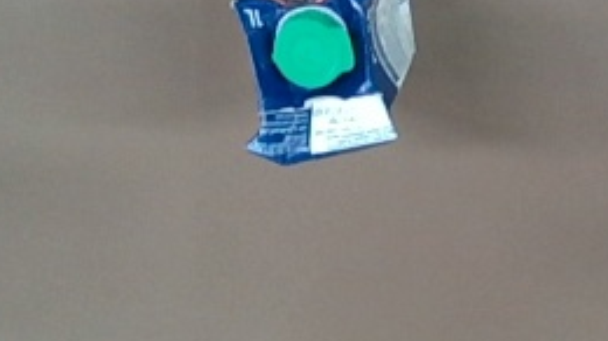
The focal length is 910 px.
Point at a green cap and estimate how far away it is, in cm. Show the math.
Pixel: (314, 50)
Edge pixels: (293, 9), (329, 82)
Size in the image = √((329 - 293)² + (82 - 9)²) = 81 px
Real size ≈ 3.6 cm
Distance = focal length × real size / size in the image = 910 × 3.6 / 81 = 40.4 cm
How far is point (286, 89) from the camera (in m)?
0.411
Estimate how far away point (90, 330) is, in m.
0.631
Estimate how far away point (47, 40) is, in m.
0.580
